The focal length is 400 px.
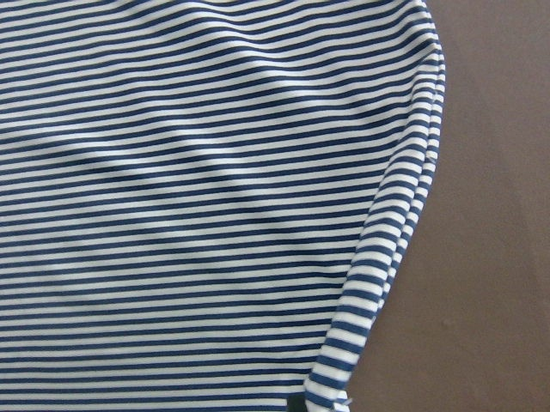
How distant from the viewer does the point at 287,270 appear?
0.21m

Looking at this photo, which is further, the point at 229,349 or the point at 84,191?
the point at 84,191

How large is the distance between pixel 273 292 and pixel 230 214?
0.162 ft

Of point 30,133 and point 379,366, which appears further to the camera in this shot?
point 30,133

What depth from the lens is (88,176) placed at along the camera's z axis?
239 millimetres

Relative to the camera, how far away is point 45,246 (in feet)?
0.79

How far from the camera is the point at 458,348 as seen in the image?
203 mm

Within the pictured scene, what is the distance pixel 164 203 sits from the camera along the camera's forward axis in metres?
0.23

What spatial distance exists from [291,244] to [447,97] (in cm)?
11.3

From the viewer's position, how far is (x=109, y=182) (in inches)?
9.32

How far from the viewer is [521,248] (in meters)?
0.20

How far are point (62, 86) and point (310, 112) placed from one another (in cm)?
15.9

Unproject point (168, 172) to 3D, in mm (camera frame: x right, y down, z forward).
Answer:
(-63, -19, 231)

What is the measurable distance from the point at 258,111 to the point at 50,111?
133 mm

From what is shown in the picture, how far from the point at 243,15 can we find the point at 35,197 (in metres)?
0.17

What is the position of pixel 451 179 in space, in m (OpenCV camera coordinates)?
(0.092, -0.013, 0.207)

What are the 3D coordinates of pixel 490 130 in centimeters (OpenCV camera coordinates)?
(11.1, -3.9, 20.6)

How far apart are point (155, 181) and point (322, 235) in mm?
102

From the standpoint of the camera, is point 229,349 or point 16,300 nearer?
point 229,349

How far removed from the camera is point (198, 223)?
0.23m

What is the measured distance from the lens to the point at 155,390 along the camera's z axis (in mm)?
215
